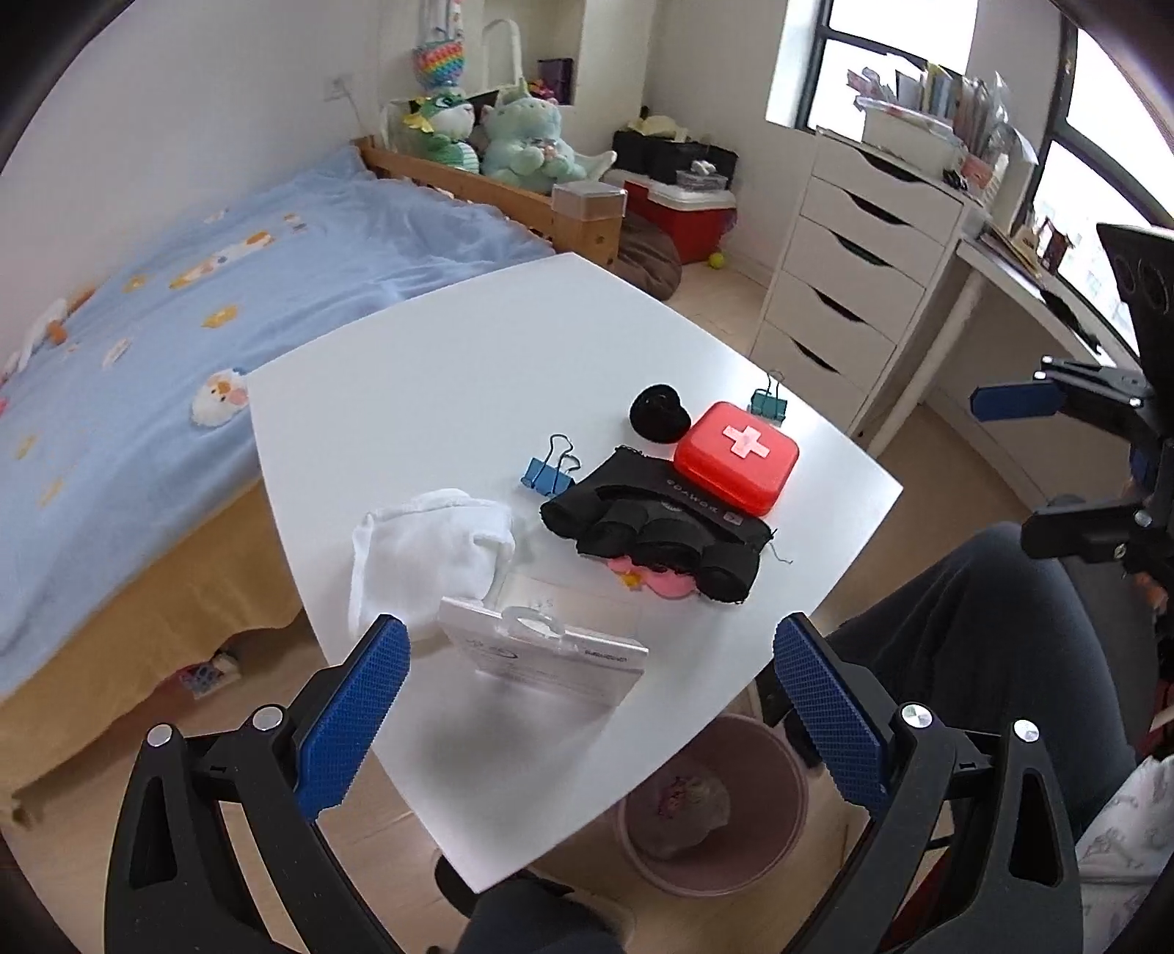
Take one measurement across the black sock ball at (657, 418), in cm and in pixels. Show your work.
True size ≈ 3.3 cm
Opposite edges: (640, 436), (679, 397)
Apparent size = √((679 − 640)² + (436 − 397)²) = 55 px
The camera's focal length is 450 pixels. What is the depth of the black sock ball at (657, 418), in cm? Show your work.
Depth = focal length × true size ÷ apparent size = 450 × 3.3 ÷ 55 = 27.0 cm
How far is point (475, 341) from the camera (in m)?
0.32
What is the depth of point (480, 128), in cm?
95.5
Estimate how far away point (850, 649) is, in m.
0.41
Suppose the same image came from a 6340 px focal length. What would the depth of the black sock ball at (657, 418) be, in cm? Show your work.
Depth = focal length × true size ÷ apparent size = 6340 × 3.3 ÷ 55 = 380.4 cm
